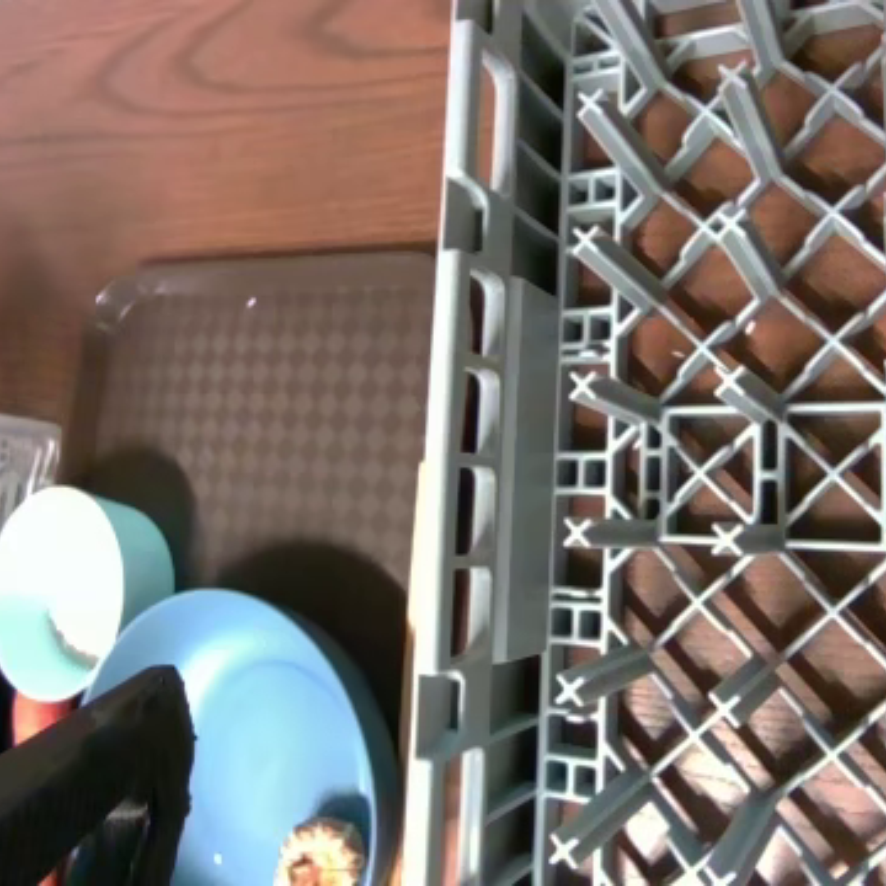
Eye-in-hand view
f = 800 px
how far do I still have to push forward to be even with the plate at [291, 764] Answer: 23.8 centimeters
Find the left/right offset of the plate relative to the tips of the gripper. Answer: 14.4 centimeters left
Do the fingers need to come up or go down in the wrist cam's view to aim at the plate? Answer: down
